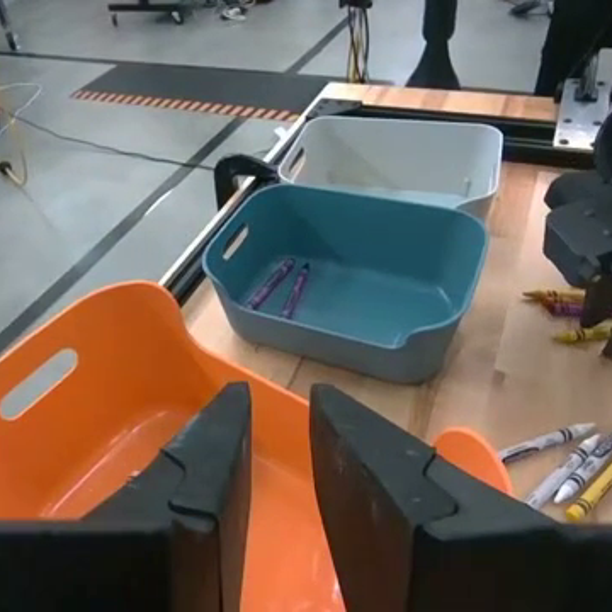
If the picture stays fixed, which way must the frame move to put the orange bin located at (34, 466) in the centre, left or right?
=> left
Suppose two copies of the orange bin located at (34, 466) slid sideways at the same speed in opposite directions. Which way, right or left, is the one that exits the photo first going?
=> left
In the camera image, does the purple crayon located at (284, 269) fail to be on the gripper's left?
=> yes
